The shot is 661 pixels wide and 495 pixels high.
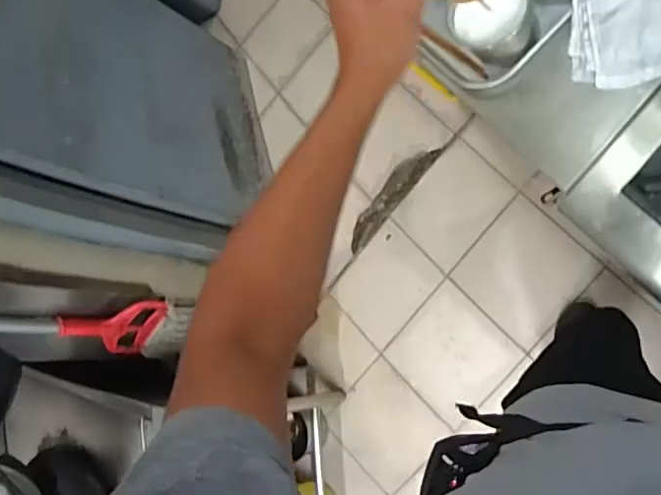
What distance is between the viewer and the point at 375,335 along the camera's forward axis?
1.740 m

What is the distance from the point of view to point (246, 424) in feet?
1.110

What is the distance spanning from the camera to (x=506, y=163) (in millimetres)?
1542

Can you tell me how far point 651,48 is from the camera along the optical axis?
26.37 inches

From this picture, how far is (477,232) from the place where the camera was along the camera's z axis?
1.582m

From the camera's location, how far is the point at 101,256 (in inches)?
50.55

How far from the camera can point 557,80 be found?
755 mm

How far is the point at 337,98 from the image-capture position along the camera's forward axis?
45.5 cm

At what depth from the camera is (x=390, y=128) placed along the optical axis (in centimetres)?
172.8

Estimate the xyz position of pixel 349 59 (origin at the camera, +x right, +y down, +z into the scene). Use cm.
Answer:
(1.1, -14.3, 45.5)
